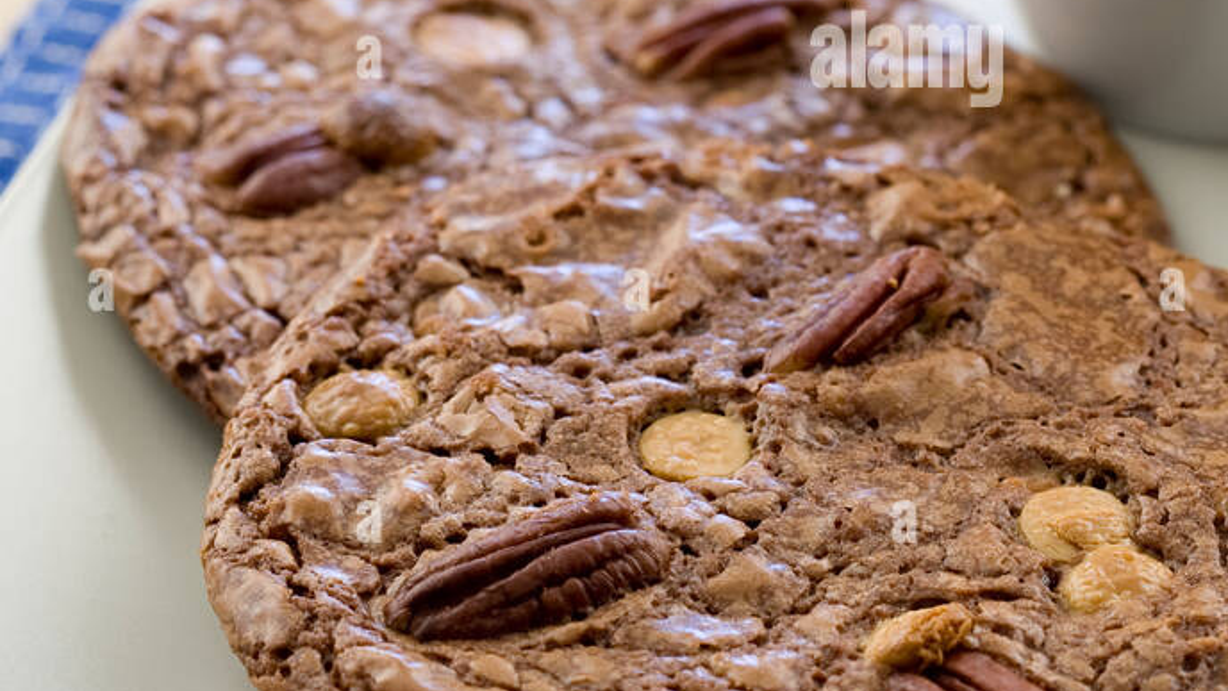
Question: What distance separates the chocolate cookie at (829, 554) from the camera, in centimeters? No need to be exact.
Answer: 36 cm

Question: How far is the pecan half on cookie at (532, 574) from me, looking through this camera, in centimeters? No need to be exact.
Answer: 35 cm

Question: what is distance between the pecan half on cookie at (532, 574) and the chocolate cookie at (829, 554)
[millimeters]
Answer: 27 mm

